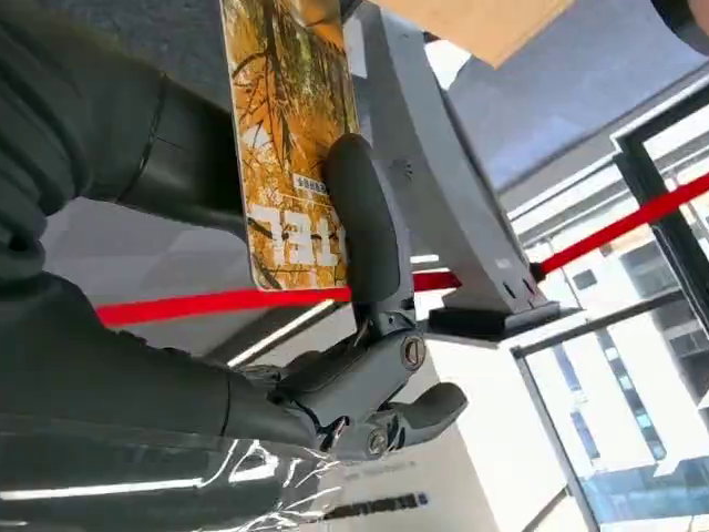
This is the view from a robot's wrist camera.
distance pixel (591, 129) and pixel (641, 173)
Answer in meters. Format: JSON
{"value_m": 0.51}
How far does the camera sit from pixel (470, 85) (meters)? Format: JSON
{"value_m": 2.03}
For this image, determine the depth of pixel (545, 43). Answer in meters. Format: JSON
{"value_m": 1.90}
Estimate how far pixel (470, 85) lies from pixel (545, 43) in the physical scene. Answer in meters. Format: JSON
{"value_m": 0.33}
